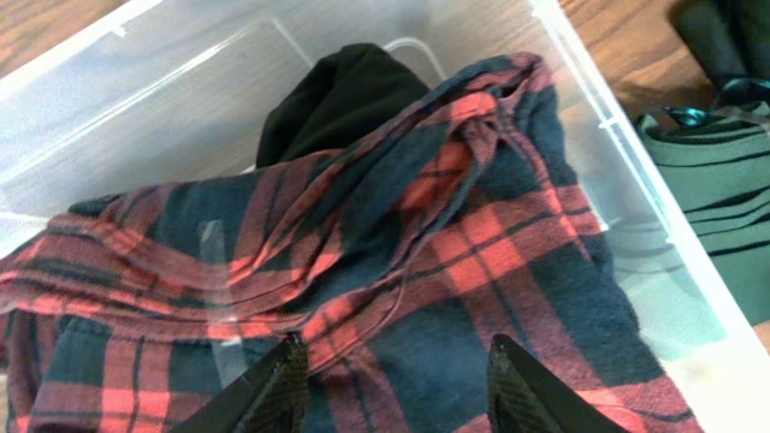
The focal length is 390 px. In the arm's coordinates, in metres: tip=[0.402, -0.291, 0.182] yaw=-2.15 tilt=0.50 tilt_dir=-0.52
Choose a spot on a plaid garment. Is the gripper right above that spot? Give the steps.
Plaid garment: pixel (413, 244)
Spot straight below the gripper: (390, 306)
Offset right in the picture ≈ 0.008 m
Offset up in the picture ≈ 0.026 m
Picture right, in the arm's axes = (cos(yaw), sin(yaw)) = (cos(-2.15), sin(-2.15)) = (-0.547, -0.837)
Picture up, in the arm's axes = (-sin(yaw), cos(yaw)) = (0.837, -0.547)
Move = offset right × picture right + offset up × picture up = 0.008 × (-0.547, -0.837) + 0.026 × (0.837, -0.547) = (0.017, -0.021) m
Goal = tip + move = (0.402, -0.291) + (0.017, -0.021) = (0.419, -0.312) m
Distance to move = √(0.017² + (-0.021)²) = 0.027 m
Lined up (within 0.02 m)? 0.027 ≥ 0.02, so no
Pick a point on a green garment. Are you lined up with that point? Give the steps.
Green garment: pixel (710, 156)
Spot straight below the gripper: (390, 306)
Offset right in the picture ≈ 0.171 m
Offset up in the picture ≈ 0.073 m
Picture right, in the arm's axes = (cos(yaw), sin(yaw)) = (cos(-2.15), sin(-2.15)) = (-0.547, -0.837)
Picture up, in the arm's axes = (-sin(yaw), cos(yaw)) = (0.837, -0.547)
Move = offset right × picture right + offset up × picture up = 0.171 × (-0.547, -0.837) + 0.073 × (0.837, -0.547) = (-0.032, -0.183) m
Goal = tip + move = (0.402, -0.291) + (-0.032, -0.183) = (0.370, -0.474) m
Distance to move = √((-0.032)² + (-0.183)²) = 0.186 m
Lined up (within 0.02 m)? 0.186 ≥ 0.02, so no
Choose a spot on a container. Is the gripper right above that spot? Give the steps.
Container: pixel (135, 110)
Spot straight below the gripper: (390, 306)
Offset right in the picture ≈ -0.133 m
Offset up in the picture ≈ 0.091 m
Picture right, in the arm's axes = (cos(yaw), sin(yaw)) = (cos(-2.15), sin(-2.15)) = (-0.547, -0.837)
Picture up, in the arm's axes = (-sin(yaw), cos(yaw)) = (0.837, -0.547)
Move = offset right × picture right + offset up × picture up = -0.133 × (-0.547, -0.837) + 0.091 × (0.837, -0.547) = (0.149, 0.062) m
Goal = tip + move = (0.402, -0.291) + (0.149, 0.062) = (0.551, -0.229) m
Distance to move = √(0.149² + 0.062²) = 0.161 m
Lined up (within 0.02 m)? 0.161 ≥ 0.02, so no
